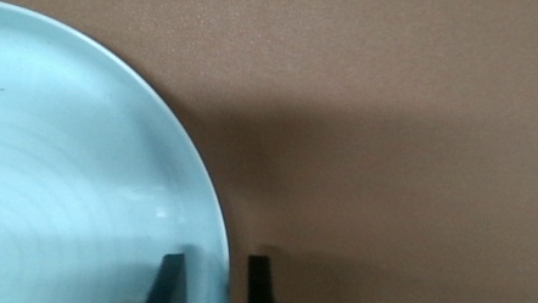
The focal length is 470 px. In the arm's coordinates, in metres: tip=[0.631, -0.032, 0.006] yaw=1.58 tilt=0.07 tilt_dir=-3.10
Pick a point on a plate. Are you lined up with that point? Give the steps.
Plate: at (32, 180)
Spot straight below the gripper: (219, 286)
Offset right in the image ≈ -0.067 m
Offset up in the image ≈ 0.037 m
Image right, in the arm's axes = (cos(yaw), sin(yaw)) = (cos(1.58), sin(1.58)) = (-0.009, 1.000)
Image up, in the arm's axes = (-sin(yaw), cos(yaw)) = (-1.000, -0.009)
Move = offset right * image right + offset up * image up = -0.067 * (-0.009, 1.000) + 0.037 * (-1.000, -0.009) = (-0.036, -0.067) m
Target = tip + move = (0.631, -0.032) + (-0.036, -0.067) = (0.595, -0.099) m
Distance to move = sqrt((-0.036)^2 + (-0.067)^2) = 0.076 m
Lined up (within 0.02 m)? 0.076 >= 0.02, so no
